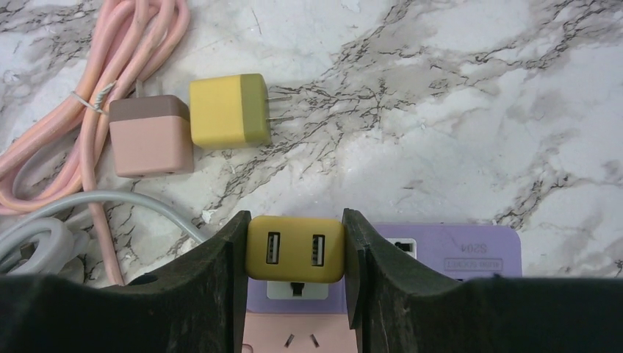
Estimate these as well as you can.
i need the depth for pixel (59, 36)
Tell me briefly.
Looks like 0.214m.
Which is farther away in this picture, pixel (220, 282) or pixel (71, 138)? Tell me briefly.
Pixel (71, 138) is further.
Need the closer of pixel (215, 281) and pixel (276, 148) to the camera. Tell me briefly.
Pixel (215, 281) is in front.
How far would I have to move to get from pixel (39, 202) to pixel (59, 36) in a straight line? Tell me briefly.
It's about 0.114m.
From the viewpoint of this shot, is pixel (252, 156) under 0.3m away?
yes
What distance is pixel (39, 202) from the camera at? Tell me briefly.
About 0.191m.
